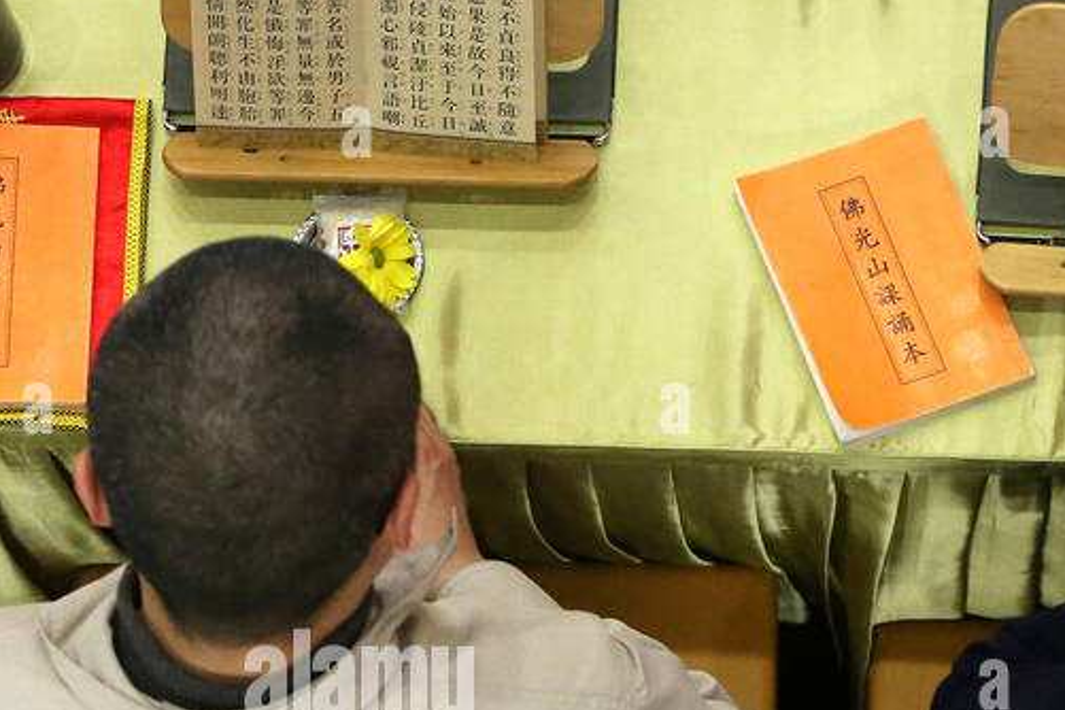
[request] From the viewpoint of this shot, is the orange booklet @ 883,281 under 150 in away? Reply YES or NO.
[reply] YES.
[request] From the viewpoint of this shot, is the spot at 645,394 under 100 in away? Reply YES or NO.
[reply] YES.
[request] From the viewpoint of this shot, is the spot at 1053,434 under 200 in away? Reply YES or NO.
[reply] YES.
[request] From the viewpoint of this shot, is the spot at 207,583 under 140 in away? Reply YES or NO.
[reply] YES.
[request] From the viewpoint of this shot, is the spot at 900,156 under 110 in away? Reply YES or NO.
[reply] YES.
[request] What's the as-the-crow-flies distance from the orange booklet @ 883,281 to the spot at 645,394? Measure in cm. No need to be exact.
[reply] 18
